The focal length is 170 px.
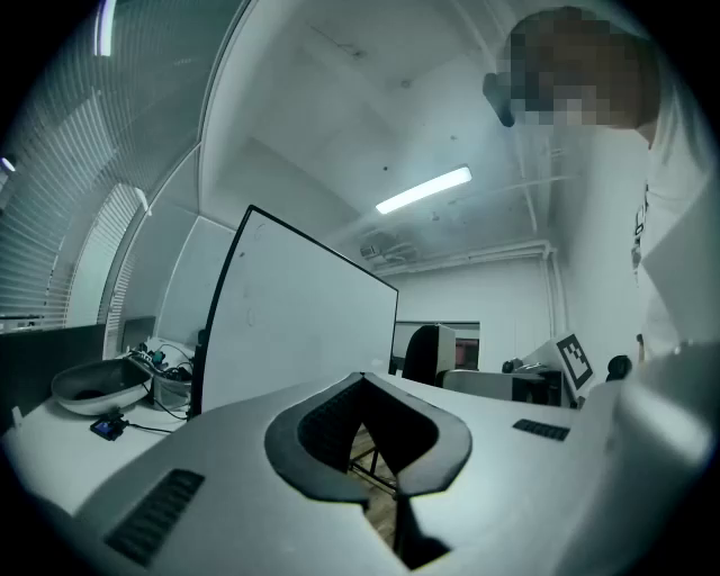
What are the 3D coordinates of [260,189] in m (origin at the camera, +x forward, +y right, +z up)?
(2.170, -1.523, 1.500)

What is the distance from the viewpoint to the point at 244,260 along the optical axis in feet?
1.90

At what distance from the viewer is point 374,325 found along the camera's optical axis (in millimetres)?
1145

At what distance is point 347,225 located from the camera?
3326 millimetres

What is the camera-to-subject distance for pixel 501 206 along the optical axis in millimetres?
1788

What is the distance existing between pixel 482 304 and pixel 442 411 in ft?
10.33

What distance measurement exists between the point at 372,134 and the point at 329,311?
2345mm

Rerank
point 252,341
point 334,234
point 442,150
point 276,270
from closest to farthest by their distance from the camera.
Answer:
point 252,341 < point 276,270 < point 442,150 < point 334,234

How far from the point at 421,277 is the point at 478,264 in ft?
3.78

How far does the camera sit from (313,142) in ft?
6.49

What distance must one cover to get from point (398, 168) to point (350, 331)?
246.5 cm

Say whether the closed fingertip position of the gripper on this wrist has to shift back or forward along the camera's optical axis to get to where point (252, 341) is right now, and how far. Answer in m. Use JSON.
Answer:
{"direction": "forward", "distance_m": 0.465}

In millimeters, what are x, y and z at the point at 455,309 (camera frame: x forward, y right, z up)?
(2778, 1686, -401)

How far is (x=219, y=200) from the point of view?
1.79 metres

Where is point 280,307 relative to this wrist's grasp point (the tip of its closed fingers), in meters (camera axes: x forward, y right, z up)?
(0.568, -0.344, -0.033)

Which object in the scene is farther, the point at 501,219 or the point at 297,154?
the point at 297,154

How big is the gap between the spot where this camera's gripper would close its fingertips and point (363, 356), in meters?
1.01

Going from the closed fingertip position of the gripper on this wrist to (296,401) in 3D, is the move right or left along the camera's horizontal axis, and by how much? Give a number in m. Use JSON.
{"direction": "left", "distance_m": 0.039}

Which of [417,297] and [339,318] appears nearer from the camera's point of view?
[339,318]

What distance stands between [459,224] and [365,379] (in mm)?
2823

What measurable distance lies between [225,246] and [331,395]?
103.18 inches

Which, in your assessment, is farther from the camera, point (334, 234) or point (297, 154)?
point (334, 234)

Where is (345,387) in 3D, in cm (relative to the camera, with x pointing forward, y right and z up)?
(8.9, -0.8, -5.8)

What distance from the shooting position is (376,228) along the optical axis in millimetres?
3133

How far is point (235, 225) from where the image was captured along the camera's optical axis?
1.97 metres

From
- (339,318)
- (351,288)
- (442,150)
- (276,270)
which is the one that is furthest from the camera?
(442,150)

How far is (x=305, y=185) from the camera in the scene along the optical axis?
8.766ft
